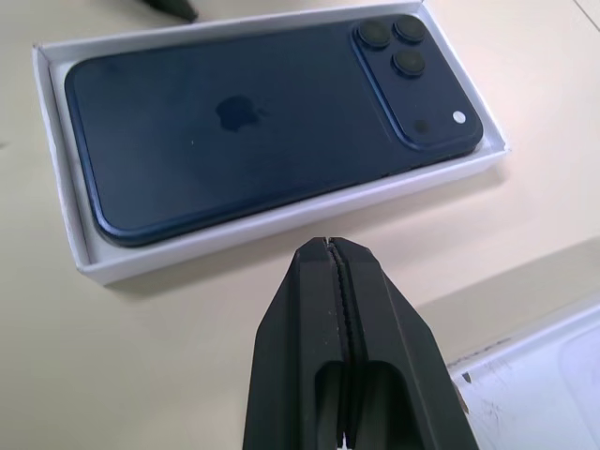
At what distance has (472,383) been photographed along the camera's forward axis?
0.418 ft

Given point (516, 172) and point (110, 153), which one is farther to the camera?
point (516, 172)

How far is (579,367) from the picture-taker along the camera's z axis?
0.440 feet

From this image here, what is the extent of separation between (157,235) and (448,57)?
0.153m

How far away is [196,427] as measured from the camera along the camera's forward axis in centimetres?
11.7

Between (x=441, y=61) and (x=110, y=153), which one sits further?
(x=441, y=61)

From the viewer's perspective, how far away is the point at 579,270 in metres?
0.152

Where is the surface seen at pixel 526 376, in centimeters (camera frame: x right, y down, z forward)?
(8.3, 5.5, 13.1)

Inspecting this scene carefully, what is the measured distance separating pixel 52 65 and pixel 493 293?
0.192 meters

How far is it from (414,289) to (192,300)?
0.271ft

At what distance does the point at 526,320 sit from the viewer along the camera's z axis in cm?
14.0

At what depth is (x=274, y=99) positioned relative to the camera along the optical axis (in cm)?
14.7

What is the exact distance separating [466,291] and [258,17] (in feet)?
0.465

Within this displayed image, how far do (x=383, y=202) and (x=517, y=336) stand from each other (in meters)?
0.071

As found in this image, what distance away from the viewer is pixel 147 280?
0.425 feet

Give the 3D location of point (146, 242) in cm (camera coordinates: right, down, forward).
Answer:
(-5.0, 0.6, 12.3)

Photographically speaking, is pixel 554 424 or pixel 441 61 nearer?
pixel 554 424

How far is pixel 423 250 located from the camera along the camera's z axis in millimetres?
147

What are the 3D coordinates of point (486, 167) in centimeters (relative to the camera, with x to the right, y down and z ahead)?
(8.4, -2.5, 16.2)

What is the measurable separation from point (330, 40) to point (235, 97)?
5.3 cm

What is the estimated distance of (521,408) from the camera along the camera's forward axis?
0.417 ft
